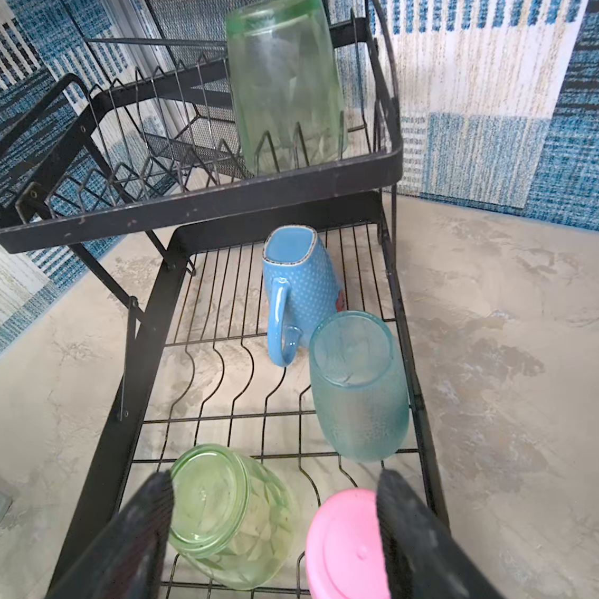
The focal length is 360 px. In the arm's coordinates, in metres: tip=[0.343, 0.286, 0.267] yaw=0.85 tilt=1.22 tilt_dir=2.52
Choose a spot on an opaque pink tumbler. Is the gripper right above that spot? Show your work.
Opaque pink tumbler: at (344, 555)
Where the gripper would land: (335, 572)
Offset right in the picture: about 0.005 m
Offset up in the picture: about 0.006 m
Picture right, in the arm's axes = (cos(yaw), sin(yaw)) = (cos(0.85), sin(0.85)) = (0.660, 0.751)
Picture up, in the arm's axes = (-sin(yaw), cos(yaw)) = (-0.751, 0.660)
Move = offset right * picture right + offset up * picture up = 0.005 * (0.660, 0.751) + 0.006 * (-0.751, 0.660) = (-0.001, 0.008) m
Goal = tip + move = (0.343, 0.286) + (-0.001, 0.008) = (0.342, 0.294) m
Length of the move = sqrt((-0.001)^2 + 0.008^2) = 0.008 m
Lined up (within 0.02 m)? 0.008 < 0.02, so yes
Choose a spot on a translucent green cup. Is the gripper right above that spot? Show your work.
Translucent green cup: at (235, 509)
Where the gripper would land: (335, 572)
Offset right in the picture: about -0.064 m
Offset up in the picture: about 0.035 m
Picture right, in the arm's axes = (cos(yaw), sin(yaw)) = (cos(0.85), sin(0.85)) = (0.660, 0.751)
Picture up, in the arm's axes = (-sin(yaw), cos(yaw)) = (-0.751, 0.660)
Move = offset right * picture right + offset up * picture up = -0.064 * (0.660, 0.751) + 0.035 * (-0.751, 0.660) = (-0.069, -0.025) m
Goal = tip + move = (0.343, 0.286) + (-0.069, -0.025) = (0.274, 0.261) m
Length of the move = sqrt((-0.069)^2 + (-0.025)^2) = 0.073 m
Lined up (within 0.02 m)? 0.073 >= 0.02, so no
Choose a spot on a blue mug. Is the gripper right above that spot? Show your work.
Blue mug: at (305, 293)
Where the gripper would land: (335, 572)
Offset right in the picture: about -0.009 m
Offset up in the picture: about 0.201 m
Picture right, in the arm's axes = (cos(yaw), sin(yaw)) = (cos(0.85), sin(0.85)) = (0.660, 0.751)
Picture up, in the arm's axes = (-sin(yaw), cos(yaw)) = (-0.751, 0.660)
Move = offset right * picture right + offset up * picture up = -0.009 * (0.660, 0.751) + 0.201 * (-0.751, 0.660) = (-0.157, 0.126) m
Goal = tip + move = (0.343, 0.286) + (-0.157, 0.126) = (0.186, 0.412) m
Length of the move = sqrt((-0.157)^2 + 0.126^2) = 0.201 m
Lined up (within 0.02 m)? 0.201 >= 0.02, so no
